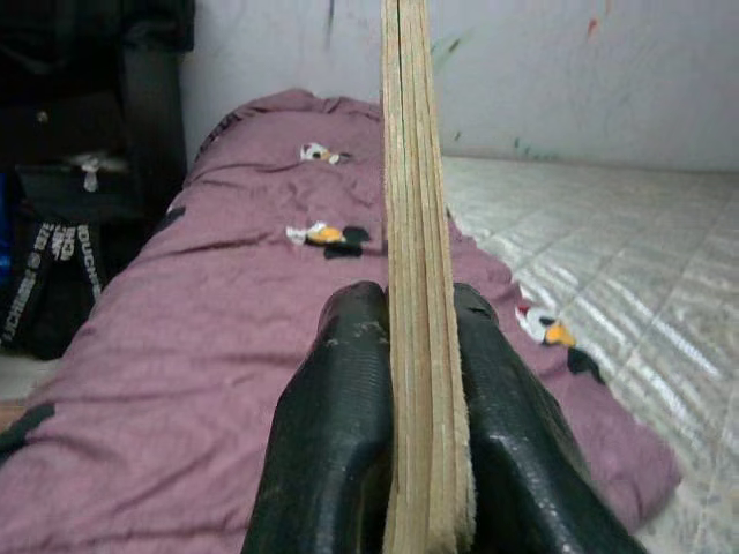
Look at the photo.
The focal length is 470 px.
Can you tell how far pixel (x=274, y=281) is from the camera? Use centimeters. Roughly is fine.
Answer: About 55cm from the camera.
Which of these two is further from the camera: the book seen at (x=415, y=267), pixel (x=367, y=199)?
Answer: The farther one is pixel (x=367, y=199).
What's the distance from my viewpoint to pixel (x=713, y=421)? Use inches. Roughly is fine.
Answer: Looks like 17in.
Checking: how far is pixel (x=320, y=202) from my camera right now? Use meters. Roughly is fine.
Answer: Pixel (x=320, y=202) sits about 0.79m away.
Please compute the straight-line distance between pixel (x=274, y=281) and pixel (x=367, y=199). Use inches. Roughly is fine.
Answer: ~13in
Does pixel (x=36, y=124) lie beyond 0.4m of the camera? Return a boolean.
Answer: true
